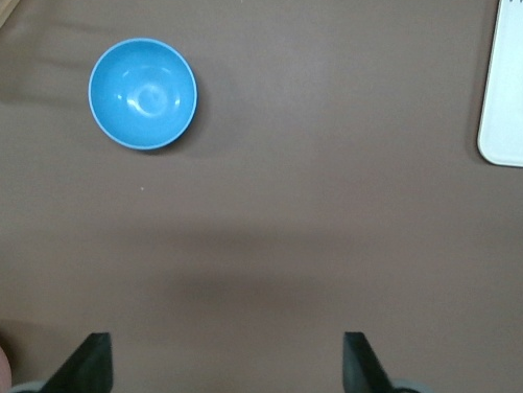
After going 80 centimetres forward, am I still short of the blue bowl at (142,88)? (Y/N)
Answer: N
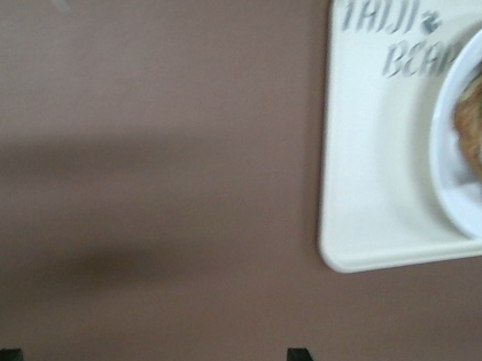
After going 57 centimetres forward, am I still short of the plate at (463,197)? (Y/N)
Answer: N
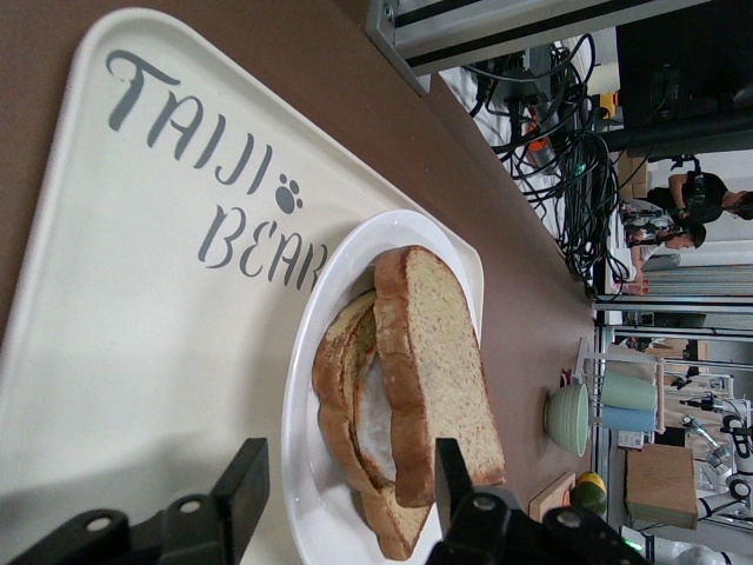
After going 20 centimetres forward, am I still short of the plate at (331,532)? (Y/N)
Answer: N
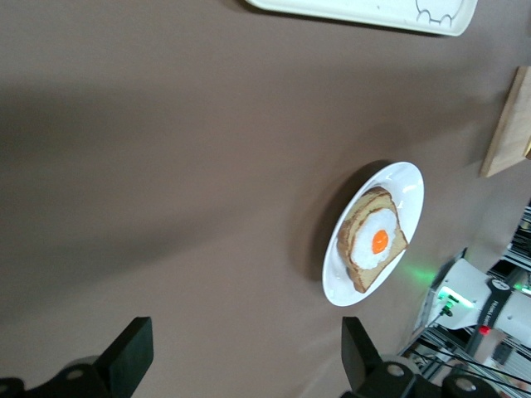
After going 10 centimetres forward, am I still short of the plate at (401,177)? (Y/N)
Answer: Y
